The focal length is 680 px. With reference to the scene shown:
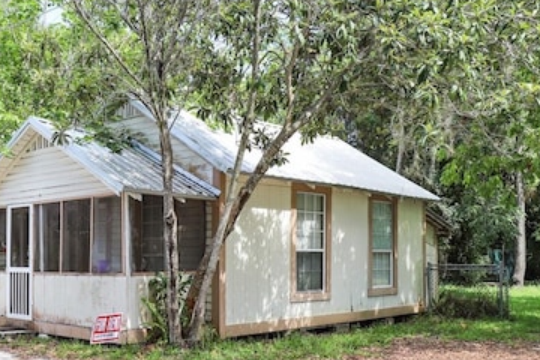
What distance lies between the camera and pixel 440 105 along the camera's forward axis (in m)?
9.79

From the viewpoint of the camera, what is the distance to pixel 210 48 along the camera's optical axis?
10.5 m

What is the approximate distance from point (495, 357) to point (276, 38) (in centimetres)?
600

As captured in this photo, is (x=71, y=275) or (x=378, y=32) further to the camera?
(x=71, y=275)

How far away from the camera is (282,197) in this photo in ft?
41.6

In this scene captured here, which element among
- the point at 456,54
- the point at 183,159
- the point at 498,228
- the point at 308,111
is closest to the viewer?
the point at 456,54

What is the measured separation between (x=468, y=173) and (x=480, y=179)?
1.26 metres

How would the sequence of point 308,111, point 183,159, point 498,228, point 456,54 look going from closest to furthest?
point 456,54 → point 308,111 → point 183,159 → point 498,228

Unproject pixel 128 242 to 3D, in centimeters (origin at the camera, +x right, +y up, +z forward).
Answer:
(-226, -99, 1067)

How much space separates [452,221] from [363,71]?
1889 centimetres

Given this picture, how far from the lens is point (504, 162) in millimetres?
14435

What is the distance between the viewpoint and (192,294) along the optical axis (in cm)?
1073

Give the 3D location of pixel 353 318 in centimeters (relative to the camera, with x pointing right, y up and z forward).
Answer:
(172, -289, 1425)

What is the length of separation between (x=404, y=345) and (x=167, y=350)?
14.3 feet

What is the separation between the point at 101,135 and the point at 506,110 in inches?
258

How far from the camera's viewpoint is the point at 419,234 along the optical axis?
16.9 meters

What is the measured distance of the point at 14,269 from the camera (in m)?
12.7

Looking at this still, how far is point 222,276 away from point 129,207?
1.94 m

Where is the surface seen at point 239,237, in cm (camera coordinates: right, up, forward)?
(-54, -100, 1177)

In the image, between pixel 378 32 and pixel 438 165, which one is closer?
pixel 378 32

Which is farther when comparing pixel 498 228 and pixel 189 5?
pixel 498 228

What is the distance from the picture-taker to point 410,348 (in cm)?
1174

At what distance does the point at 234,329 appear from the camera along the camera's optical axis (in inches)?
454
